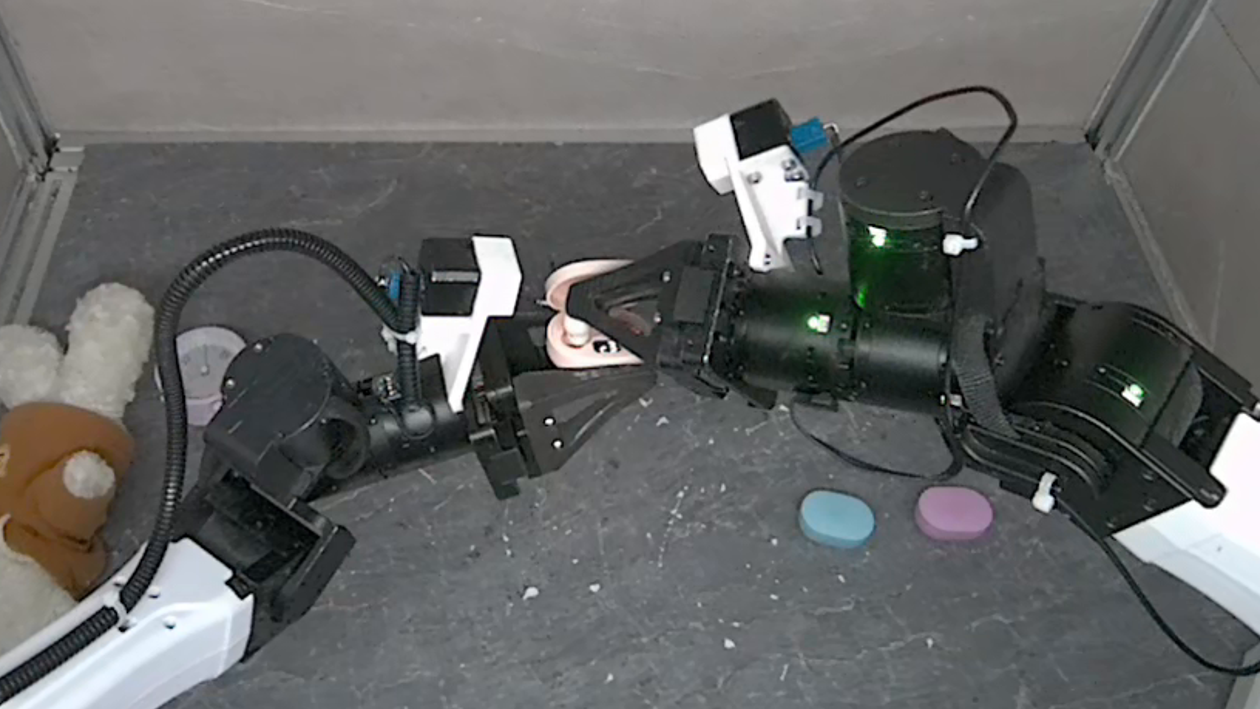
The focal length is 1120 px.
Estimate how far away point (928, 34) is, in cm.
117.0
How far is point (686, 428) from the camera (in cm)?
100.7
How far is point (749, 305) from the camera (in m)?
0.521
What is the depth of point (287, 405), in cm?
54.2
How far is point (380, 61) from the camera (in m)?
1.199
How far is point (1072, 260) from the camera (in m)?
1.136
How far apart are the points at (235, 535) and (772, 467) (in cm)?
54.9
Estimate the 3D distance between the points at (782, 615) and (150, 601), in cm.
54.6
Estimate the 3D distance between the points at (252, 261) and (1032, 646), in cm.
72.5
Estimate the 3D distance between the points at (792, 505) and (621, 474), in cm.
14.6
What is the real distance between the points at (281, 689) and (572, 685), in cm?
22.2
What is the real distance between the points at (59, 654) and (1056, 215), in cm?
104.3
